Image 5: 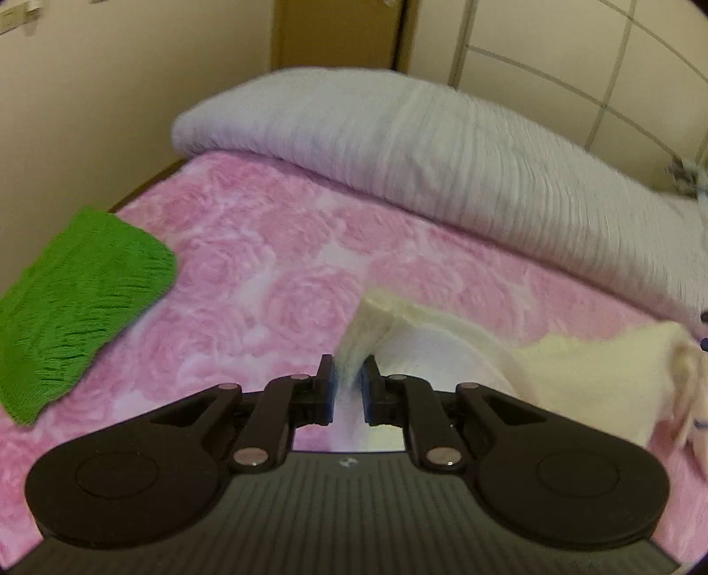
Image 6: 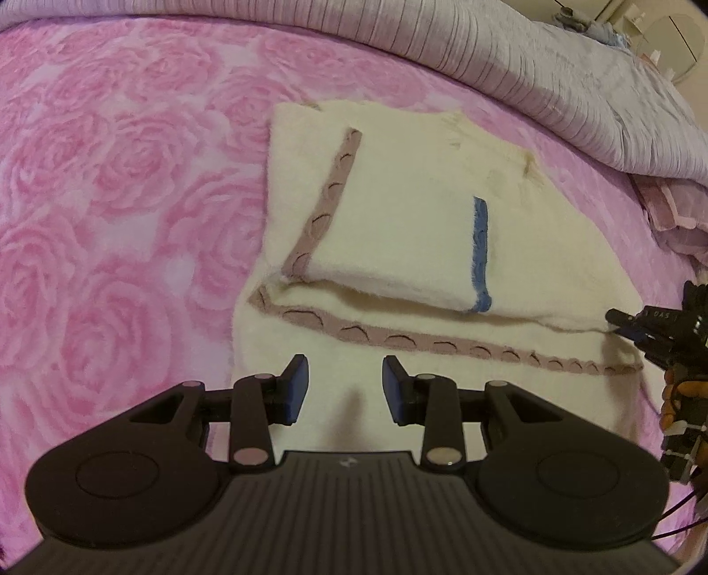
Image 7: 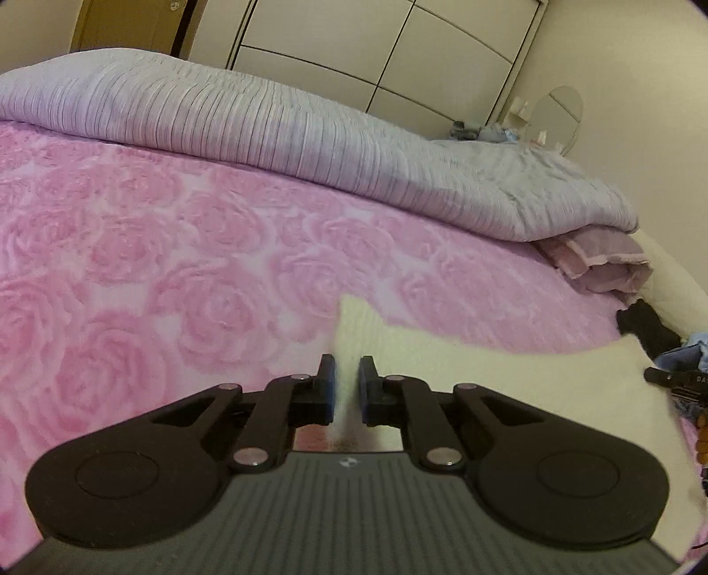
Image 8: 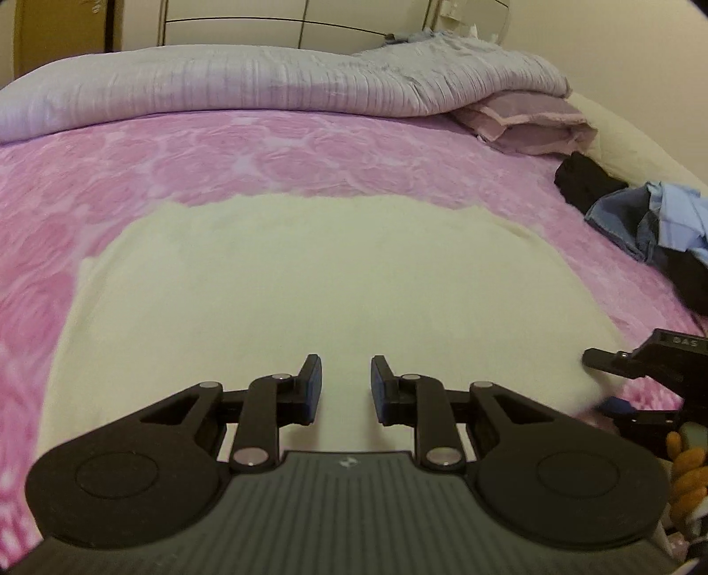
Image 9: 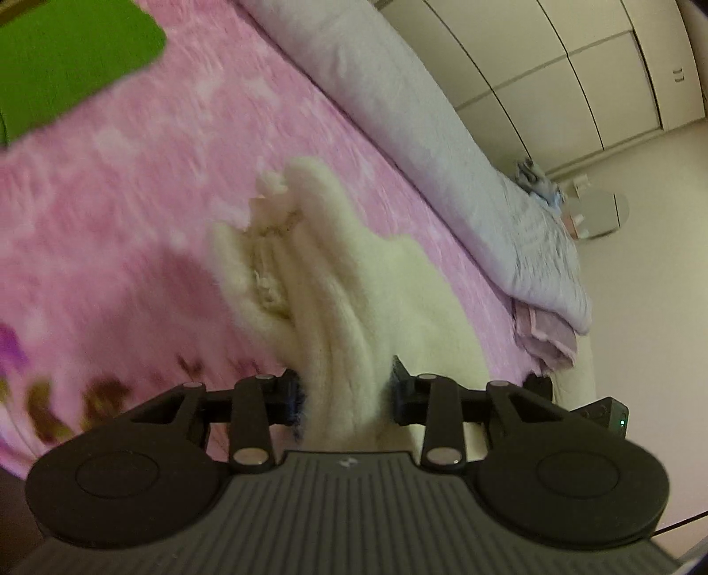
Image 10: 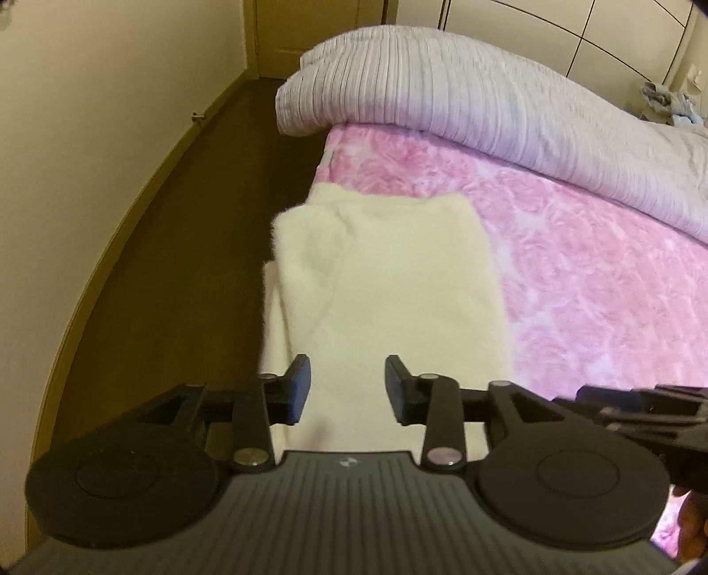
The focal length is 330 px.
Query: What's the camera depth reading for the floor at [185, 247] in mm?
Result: 1140
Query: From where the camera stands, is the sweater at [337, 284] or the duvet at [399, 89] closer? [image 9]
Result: sweater
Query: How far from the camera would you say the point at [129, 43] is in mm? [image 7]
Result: 1040
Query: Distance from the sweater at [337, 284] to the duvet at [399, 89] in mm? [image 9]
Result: 774
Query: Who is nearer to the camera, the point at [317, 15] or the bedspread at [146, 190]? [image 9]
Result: bedspread at [146, 190]
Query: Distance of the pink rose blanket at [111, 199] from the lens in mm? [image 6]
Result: 196
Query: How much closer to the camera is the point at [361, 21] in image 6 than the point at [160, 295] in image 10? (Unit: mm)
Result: 699
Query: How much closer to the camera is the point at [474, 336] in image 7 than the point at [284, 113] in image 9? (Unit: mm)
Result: 147
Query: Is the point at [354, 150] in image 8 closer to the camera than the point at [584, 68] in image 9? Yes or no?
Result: Yes
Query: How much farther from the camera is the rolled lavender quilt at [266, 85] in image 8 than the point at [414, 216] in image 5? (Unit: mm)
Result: 185
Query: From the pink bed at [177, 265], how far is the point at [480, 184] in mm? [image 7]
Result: 665
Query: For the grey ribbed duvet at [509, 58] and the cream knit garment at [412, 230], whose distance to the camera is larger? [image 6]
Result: grey ribbed duvet
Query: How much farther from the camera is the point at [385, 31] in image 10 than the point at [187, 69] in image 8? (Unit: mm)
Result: 128
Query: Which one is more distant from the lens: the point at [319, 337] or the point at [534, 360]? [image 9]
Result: point at [534, 360]
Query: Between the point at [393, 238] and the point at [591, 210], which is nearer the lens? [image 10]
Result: point at [393, 238]
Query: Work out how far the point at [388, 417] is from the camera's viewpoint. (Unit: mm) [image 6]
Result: 189
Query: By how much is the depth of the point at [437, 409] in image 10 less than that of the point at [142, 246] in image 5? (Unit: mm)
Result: 216
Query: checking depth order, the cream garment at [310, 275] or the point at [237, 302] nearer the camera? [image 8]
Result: point at [237, 302]
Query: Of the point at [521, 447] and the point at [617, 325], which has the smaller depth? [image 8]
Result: point at [521, 447]
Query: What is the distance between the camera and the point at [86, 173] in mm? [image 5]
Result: 1085
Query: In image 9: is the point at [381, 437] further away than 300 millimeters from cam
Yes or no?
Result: No
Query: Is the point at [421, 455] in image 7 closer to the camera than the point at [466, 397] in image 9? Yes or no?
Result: Yes
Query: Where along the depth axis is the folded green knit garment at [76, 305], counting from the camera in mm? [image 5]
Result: 245
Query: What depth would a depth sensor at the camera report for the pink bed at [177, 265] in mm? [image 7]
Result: 286
